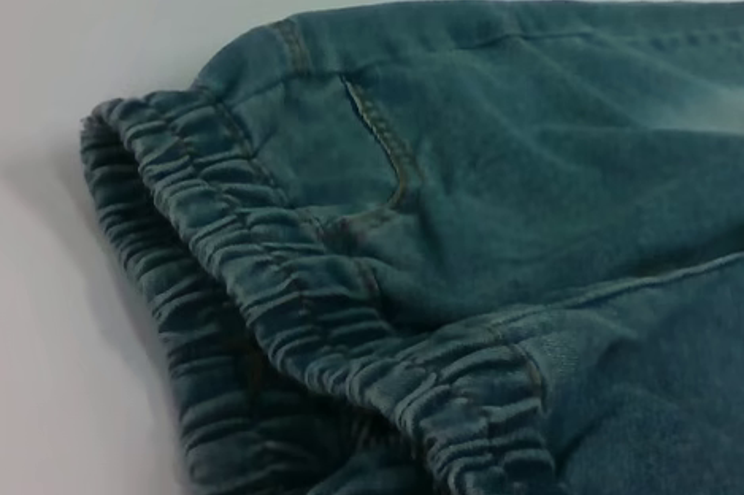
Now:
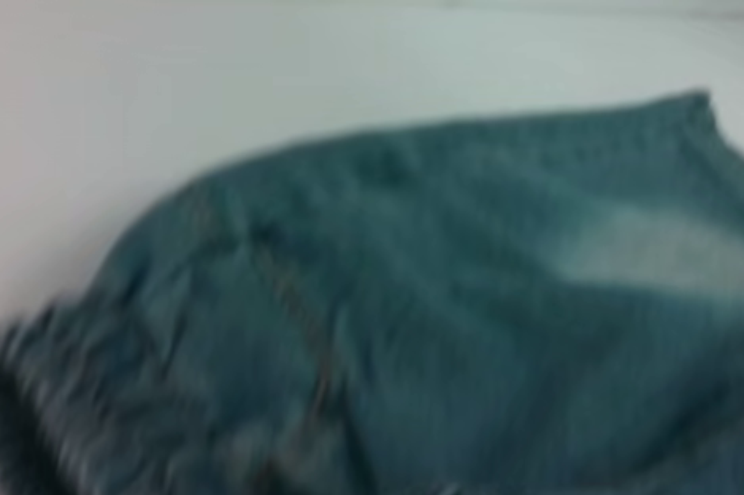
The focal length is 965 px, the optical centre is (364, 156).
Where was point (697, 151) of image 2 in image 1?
out of view
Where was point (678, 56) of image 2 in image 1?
out of view
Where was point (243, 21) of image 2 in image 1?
out of view
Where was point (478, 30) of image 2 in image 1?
out of view
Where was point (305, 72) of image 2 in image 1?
out of view
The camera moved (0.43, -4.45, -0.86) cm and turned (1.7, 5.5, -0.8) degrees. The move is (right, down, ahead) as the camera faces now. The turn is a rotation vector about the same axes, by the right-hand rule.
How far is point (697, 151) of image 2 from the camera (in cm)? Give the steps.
Match in image 1: out of view, so can't triangulate
Depth: about 62.7 cm
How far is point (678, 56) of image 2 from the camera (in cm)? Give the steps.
Match in image 1: out of view, so can't triangulate
Depth: about 77.4 cm
